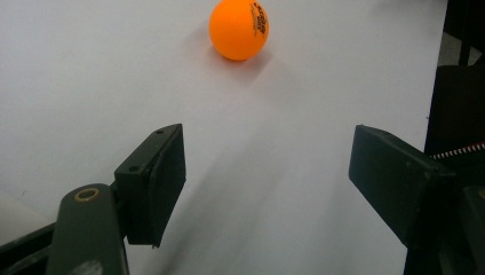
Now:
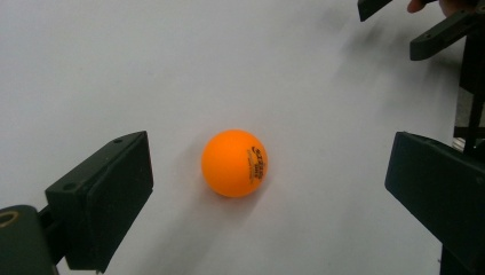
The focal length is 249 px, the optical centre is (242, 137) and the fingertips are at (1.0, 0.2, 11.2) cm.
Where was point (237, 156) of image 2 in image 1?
[241, 10]
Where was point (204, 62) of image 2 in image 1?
out of view
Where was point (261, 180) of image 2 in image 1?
[264, 37]
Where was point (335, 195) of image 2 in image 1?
[332, 67]
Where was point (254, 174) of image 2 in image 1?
[257, 26]
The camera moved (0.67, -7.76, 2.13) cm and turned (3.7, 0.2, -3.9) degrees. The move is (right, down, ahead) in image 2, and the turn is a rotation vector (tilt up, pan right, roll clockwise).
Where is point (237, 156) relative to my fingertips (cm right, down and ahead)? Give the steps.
Same point in image 1: (241, 10)
Lens distortion: small
Without the rotation = (241, 10) rotated by (-3.7, -0.2, 3.9) degrees = (248, 30)
Disparity in y = 30 - 156 = -126 px
Pixels from centre = 30 - 137 = -107 px
Depth = (focal length * move down - pixels from centre * move ahead) / disparity = (249 * (-7.76) - (-107) * 2.13) / (-126) = (-1932.24 - (-227.91)) / (-126) = -1704.33 / (-126) = 13.5 cm
Right of the camera = (x - centre x) * depth / focal length = (237 - 242) * 13.5 / 249 = -0.3 cm
Down from the camera = (y - centre y) * depth / focal length = (156 - 137) * 13.5 / 249 = 1.0 cm
From the fingertips = (right, down, depth) - fingertips = (-0.3, 1.0, 13.5) - (1.0, 0.2, 11.2) = (-1.3, 0.8, 2.3) cm
Between the fingers? no
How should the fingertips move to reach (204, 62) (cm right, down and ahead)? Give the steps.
Same point in image 1: out of view, so can't triangulate
Depth by eye ~ 21.6 cm
Right of the camera = (x - centre x) * depth / focal length = (204 - 242) * 21.6 / 249 = -3.3 cm
Down from the camera = (y - centre y) * depth / focal length = (62 - 137) * 21.6 / 249 = -6.5 cm
From the fingertips = (right, down, depth) - fingertips = (-3.3, -6.5, 21.6) - (1.0, 0.2, 11.2) = (-4.3, -6.7, 10.4) cm
Between the fingers? no
